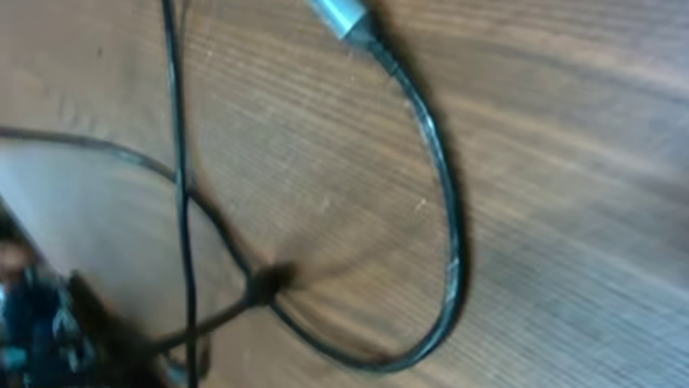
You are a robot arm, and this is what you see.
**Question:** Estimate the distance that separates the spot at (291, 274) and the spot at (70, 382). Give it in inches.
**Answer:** Approx. 11.3 inches.

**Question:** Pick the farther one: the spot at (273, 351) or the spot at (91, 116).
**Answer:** The spot at (91, 116).

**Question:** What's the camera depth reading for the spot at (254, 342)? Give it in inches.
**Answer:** Approx. 10.4 inches.

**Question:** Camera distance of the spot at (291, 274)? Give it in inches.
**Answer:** Approx. 8.6 inches.

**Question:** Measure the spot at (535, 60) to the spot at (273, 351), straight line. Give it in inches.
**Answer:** Approx. 7.2 inches.

